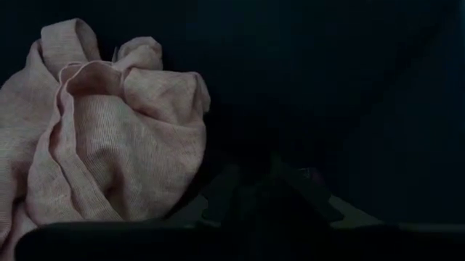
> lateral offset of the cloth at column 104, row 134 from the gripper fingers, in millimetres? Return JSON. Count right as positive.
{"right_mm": -101}
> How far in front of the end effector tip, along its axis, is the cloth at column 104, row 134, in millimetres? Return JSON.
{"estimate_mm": 58}
